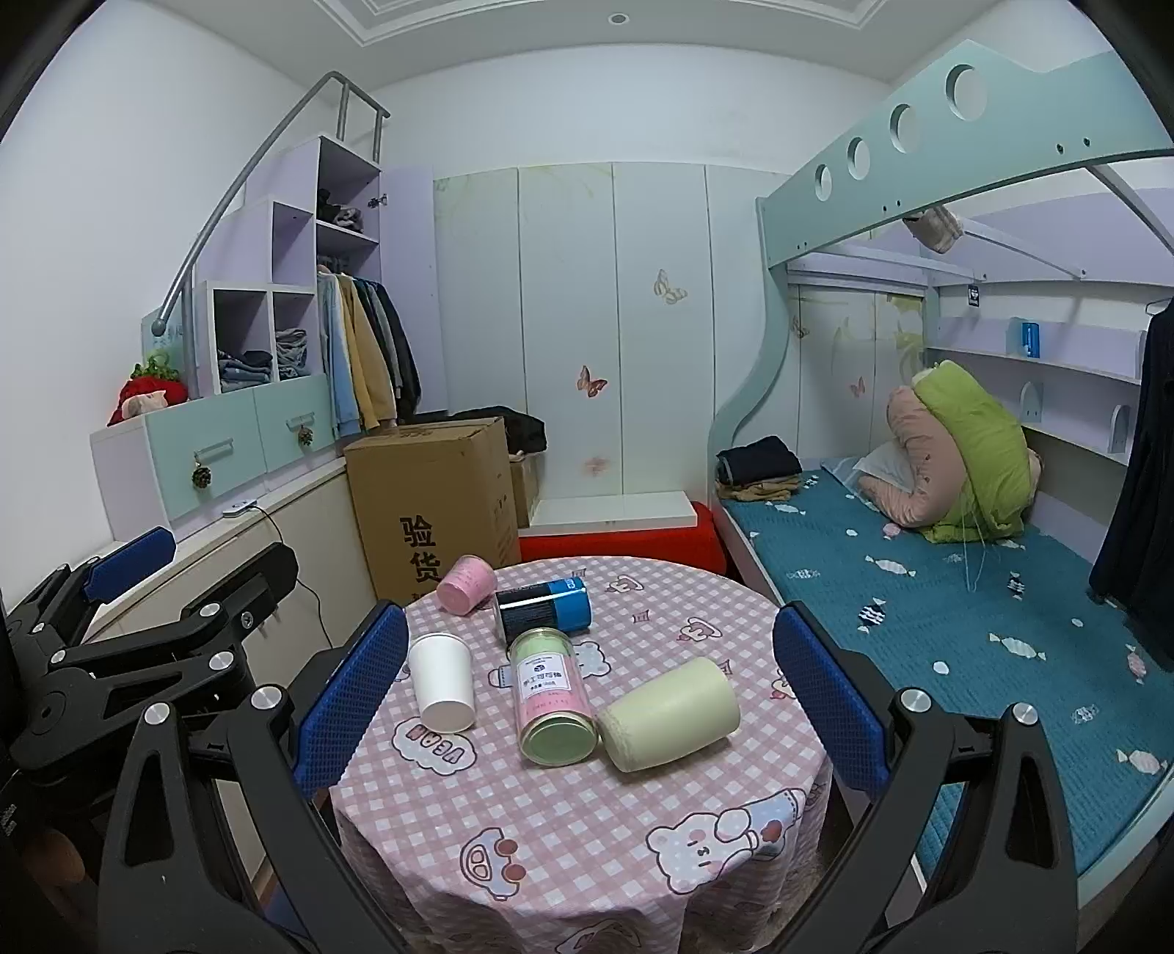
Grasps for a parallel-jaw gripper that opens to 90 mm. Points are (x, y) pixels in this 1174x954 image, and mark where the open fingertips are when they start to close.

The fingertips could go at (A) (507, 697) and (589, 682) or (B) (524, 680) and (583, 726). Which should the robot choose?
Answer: A

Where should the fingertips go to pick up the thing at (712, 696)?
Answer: [[503, 696], [598, 694]]

